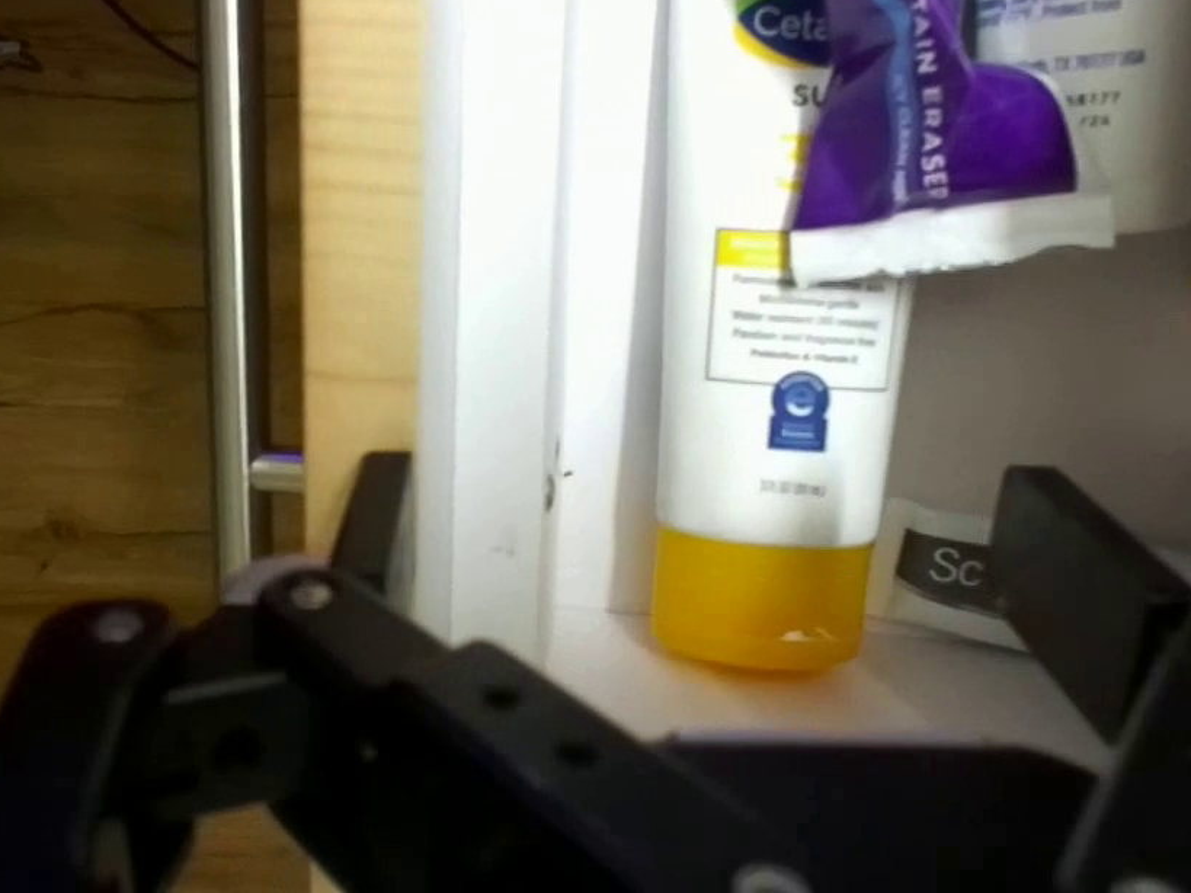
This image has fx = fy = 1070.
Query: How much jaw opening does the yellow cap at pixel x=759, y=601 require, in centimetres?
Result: Roughly 2.6 centimetres.
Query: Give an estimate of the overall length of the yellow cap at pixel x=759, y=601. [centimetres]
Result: Roughly 4.2 centimetres at its longest.
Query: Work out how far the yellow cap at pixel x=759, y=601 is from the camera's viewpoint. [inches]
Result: Approximately 8.3 inches.
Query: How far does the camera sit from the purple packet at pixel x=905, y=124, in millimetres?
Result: I'd say 173 millimetres.
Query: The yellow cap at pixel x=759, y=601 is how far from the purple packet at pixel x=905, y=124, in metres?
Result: About 0.094 metres.
